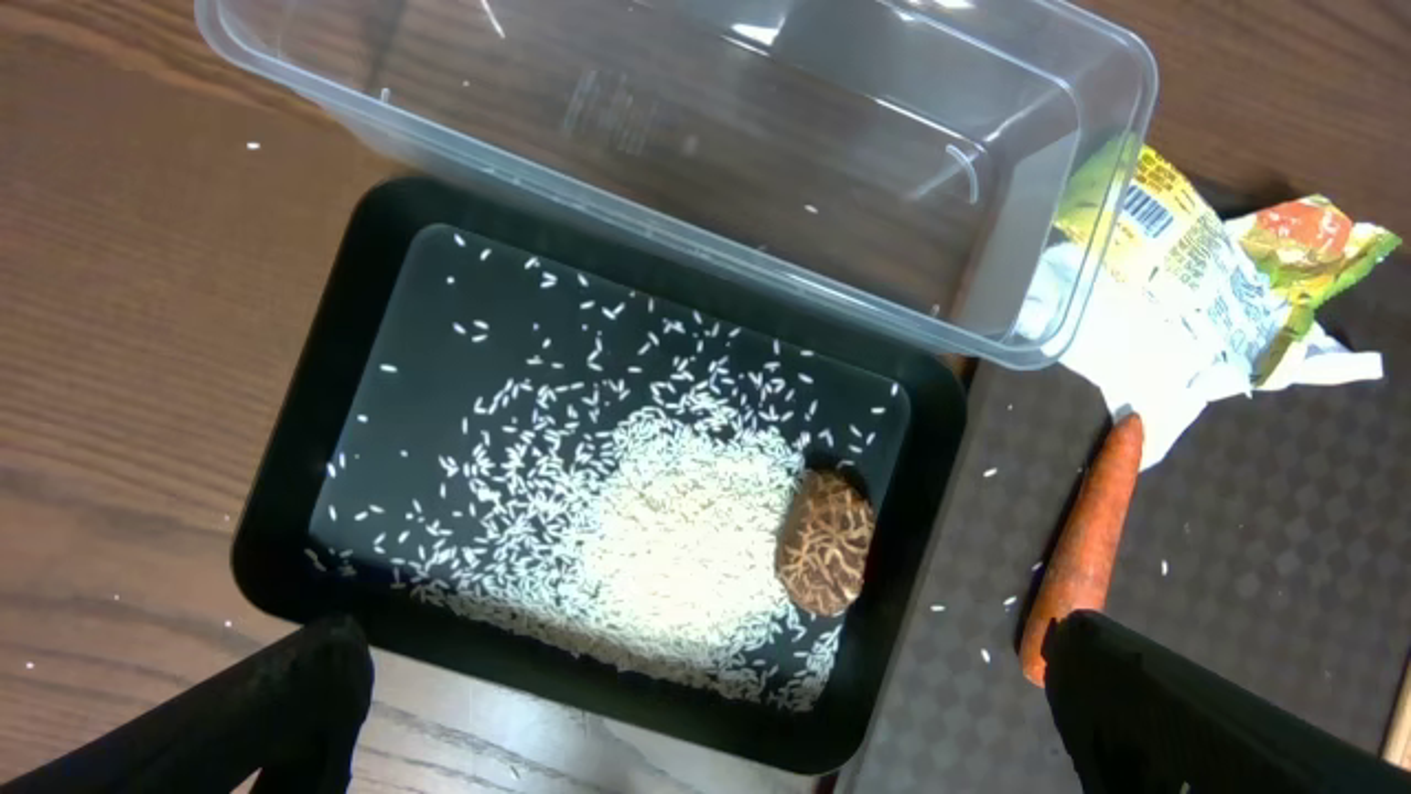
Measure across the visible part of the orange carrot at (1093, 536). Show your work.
Real size ≈ 13.8 cm
Edge pixels: (1038, 685), (1138, 417)
Size in the image = √((1138 - 1038)² + (685 - 417)²) = 286 px
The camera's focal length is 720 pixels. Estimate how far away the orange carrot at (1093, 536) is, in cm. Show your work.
Distance from the camera = focal length · real size / size in the image = 720 · 13.8 / 286 = 34.7 cm
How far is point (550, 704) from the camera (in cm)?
32.6
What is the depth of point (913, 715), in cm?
34.1
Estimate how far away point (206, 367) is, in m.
0.318
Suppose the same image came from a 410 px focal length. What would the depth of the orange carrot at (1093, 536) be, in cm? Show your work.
Distance from the camera = focal length · real size / size in the image = 410 · 13.8 / 286 = 19.8 cm
